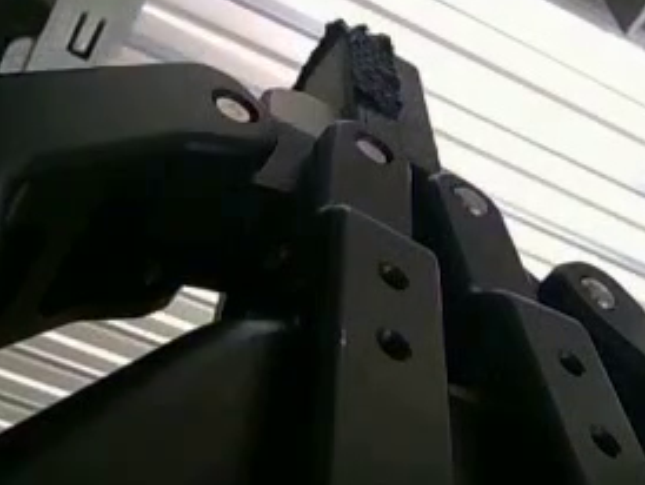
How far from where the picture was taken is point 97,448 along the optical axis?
0.07 meters

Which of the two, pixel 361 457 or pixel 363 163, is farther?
pixel 363 163

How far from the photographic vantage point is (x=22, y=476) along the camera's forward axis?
0.06m

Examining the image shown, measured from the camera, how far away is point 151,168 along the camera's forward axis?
0.328ft

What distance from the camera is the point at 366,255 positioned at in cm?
9.2

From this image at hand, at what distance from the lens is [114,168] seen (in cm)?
9.5

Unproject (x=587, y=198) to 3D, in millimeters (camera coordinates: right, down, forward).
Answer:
(125, -21, 438)

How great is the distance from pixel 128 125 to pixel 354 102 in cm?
4.6

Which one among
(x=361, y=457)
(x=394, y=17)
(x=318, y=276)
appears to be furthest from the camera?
(x=394, y=17)

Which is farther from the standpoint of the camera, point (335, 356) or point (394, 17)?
point (394, 17)

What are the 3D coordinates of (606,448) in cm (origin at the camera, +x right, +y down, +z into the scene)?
(2.5, 1.8, 8.6)

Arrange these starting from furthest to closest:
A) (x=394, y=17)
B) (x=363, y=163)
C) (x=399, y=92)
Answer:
(x=394, y=17), (x=399, y=92), (x=363, y=163)

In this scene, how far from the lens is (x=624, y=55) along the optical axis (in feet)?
1.28

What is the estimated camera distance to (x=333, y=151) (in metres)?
0.11

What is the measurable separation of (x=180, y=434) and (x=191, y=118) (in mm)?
42

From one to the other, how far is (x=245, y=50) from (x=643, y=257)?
0.22 m

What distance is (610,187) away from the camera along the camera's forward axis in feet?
1.43

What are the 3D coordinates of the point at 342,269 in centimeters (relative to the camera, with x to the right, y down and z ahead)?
(0.2, 0.2, 8.8)

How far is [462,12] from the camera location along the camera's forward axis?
0.38 meters

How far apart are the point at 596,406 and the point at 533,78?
0.33 meters

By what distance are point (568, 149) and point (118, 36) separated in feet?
0.89

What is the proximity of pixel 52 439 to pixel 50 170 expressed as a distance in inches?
1.14

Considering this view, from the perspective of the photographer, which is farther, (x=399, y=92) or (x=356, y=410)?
(x=399, y=92)
